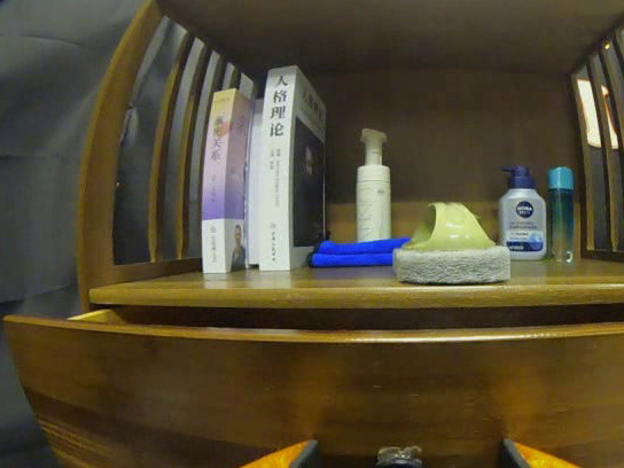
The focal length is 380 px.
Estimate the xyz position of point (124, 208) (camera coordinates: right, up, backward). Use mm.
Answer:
(-447, 88, -806)

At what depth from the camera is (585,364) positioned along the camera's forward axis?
10.6 centimetres

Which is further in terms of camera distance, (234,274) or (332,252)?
(332,252)

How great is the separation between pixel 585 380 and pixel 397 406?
7.7 cm

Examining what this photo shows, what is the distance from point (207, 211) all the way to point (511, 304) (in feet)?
1.05

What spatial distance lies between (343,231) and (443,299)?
0.37 m

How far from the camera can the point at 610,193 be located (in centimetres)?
36.5

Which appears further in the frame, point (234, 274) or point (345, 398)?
point (234, 274)

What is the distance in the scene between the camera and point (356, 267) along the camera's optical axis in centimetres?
37.3

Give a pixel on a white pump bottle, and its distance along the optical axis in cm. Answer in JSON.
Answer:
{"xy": [373, 187], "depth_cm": 45.6}

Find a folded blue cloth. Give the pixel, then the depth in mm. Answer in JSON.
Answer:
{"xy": [355, 249], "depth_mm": 400}

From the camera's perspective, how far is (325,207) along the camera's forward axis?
1.891 ft

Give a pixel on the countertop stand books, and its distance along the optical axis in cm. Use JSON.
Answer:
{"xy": [272, 172], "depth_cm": 39.4}

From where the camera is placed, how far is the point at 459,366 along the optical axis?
11.9 cm

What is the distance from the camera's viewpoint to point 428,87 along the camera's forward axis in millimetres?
550

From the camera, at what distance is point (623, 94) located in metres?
0.32

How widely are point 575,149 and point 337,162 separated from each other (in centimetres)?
37.4

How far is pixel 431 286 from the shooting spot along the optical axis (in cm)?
20.7

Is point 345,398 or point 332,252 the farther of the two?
point 332,252

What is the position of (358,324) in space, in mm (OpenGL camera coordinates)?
(27, -61, -216)
